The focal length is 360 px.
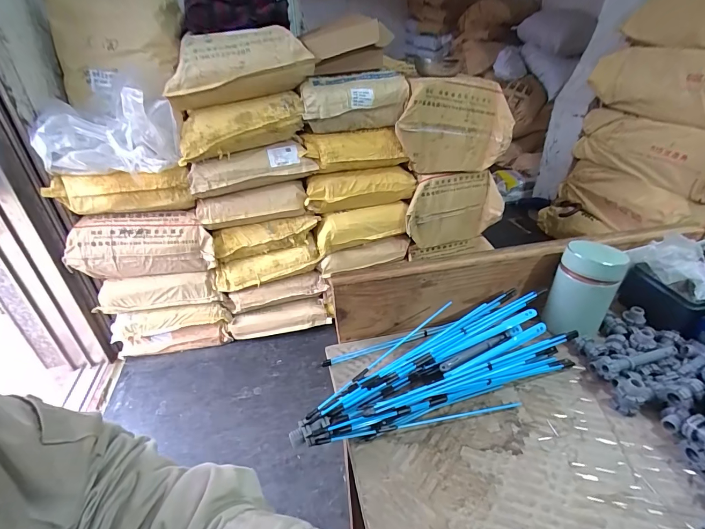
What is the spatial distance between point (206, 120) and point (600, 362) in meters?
1.19

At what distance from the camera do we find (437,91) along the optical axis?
3.917ft

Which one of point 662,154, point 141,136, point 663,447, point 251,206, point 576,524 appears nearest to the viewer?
point 576,524

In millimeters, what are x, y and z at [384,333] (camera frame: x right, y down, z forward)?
(43, 92, 473)

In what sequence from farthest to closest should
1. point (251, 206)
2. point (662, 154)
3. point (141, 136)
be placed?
point (662, 154)
point (251, 206)
point (141, 136)

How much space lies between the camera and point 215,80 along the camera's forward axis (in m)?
1.00

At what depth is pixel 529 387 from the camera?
39.2 centimetres

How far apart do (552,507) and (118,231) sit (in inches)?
53.05

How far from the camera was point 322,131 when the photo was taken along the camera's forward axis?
4.081ft

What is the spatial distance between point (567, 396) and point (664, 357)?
0.12 m

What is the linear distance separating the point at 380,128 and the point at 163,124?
28.81 inches

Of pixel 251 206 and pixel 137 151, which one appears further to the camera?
pixel 251 206

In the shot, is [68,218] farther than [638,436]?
Yes

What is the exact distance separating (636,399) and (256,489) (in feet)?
1.20

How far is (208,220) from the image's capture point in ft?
4.19

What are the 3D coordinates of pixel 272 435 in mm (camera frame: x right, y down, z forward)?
(-259, 556, 1156)

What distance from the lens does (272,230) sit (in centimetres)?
136.0

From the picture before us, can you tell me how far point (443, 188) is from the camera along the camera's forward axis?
1395 mm

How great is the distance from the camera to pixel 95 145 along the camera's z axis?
1.08 meters

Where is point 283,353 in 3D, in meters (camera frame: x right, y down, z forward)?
(-0.286, 0.366, 1.464)

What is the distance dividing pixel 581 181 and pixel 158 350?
2.16m

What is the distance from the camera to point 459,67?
4.065 feet

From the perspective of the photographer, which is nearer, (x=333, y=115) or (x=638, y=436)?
(x=638, y=436)
